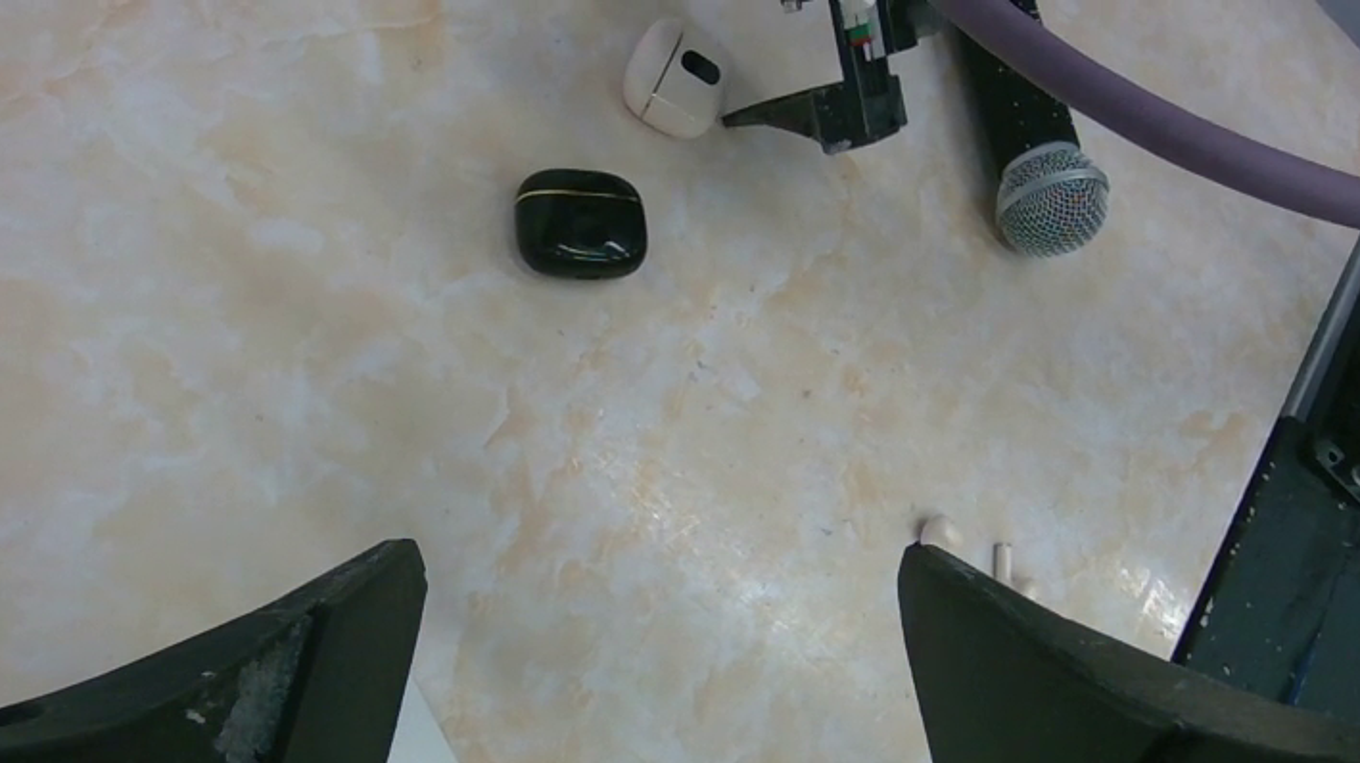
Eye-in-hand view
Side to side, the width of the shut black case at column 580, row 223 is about 2.1 inches.
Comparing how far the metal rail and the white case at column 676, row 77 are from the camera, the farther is the metal rail.
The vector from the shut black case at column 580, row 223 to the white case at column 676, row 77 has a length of 3.7 inches.
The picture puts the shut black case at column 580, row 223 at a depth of 12.8 inches.
